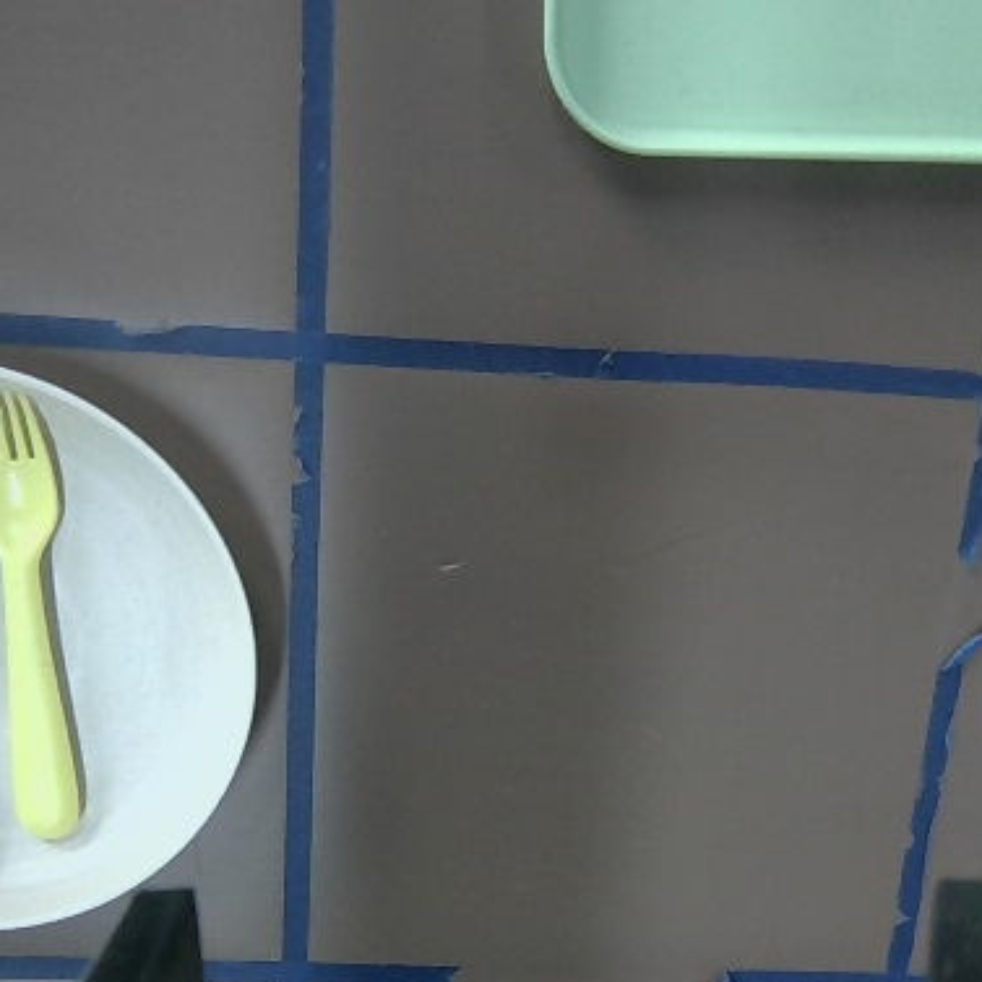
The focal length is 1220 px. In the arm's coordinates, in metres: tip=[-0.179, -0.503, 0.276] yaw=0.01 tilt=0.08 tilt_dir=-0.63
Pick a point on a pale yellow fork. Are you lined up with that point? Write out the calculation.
Pale yellow fork: at (29, 626)
Going straight down, the gripper lands at: (476, 537)
Error right in the picture: about -0.153 m
Error up in the picture: about -0.025 m
Picture right, in the arm's axes = (cos(yaw), sin(yaw)) = (cos(0.01), sin(0.01)) = (1.000, 0.010)
Picture up, in the arm's axes = (-sin(yaw), cos(yaw)) = (-0.010, 1.000)
Move = error right * picture right + error up * picture up = -0.153 * (1.000, 0.010) + (-0.025) * (-0.010, 1.000) = (-0.153, -0.027) m
New position = tip + move = (-0.179, -0.503) + (-0.153, -0.027) = (-0.332, -0.530) m
Distance to move = sqrt((-0.153)^2 + (-0.027)^2) = 0.155 m
Lined up (within 0.02 m)? 0.155 >= 0.02, so no
